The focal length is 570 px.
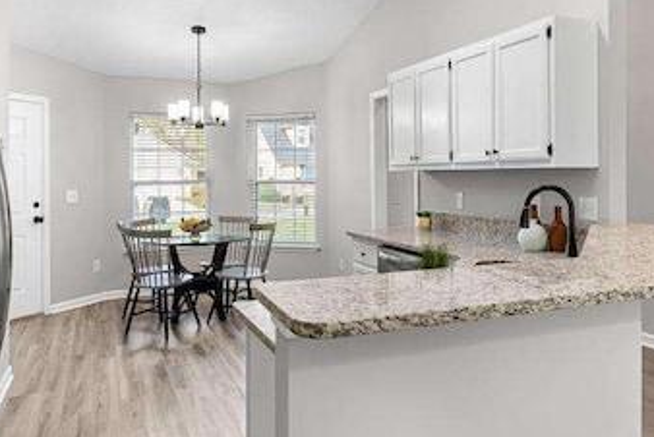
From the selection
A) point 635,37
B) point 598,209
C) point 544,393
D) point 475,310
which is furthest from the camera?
point 635,37

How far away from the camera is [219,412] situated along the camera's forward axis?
130 inches

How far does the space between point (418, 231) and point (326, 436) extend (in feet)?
10.5

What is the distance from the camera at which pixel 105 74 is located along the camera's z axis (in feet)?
21.7

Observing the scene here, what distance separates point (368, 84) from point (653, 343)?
3.32 m

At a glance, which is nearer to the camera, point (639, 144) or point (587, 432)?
point (587, 432)

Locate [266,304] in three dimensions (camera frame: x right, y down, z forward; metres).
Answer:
(-0.12, 0.17, 1.19)

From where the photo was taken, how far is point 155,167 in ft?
22.7

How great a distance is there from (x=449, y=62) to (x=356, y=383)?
260cm

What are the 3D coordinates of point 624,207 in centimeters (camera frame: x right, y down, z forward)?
(149, -5, 270)

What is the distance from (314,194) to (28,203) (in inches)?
114

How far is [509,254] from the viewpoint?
2.91m

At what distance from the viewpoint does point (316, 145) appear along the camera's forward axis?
6.72 m

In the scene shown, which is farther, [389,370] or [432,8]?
[432,8]

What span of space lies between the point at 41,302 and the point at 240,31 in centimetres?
324

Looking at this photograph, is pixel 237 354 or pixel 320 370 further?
pixel 237 354

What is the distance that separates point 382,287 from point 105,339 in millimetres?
4168

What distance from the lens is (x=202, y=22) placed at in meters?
5.13

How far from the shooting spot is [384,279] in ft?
4.80

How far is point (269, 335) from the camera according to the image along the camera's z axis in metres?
1.41

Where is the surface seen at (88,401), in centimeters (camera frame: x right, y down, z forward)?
(-138, 106, 356)

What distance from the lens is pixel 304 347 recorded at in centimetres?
117

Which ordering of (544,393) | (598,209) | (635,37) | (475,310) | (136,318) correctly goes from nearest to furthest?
(475,310)
(544,393)
(598,209)
(635,37)
(136,318)
